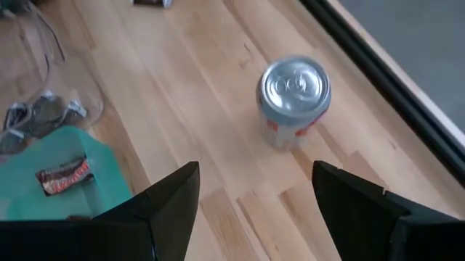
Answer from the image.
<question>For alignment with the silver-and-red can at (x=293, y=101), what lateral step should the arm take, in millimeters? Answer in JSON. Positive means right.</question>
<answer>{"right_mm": 35}</answer>
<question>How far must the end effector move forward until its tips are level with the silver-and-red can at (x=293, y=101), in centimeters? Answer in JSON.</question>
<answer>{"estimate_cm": 8.9}</answer>
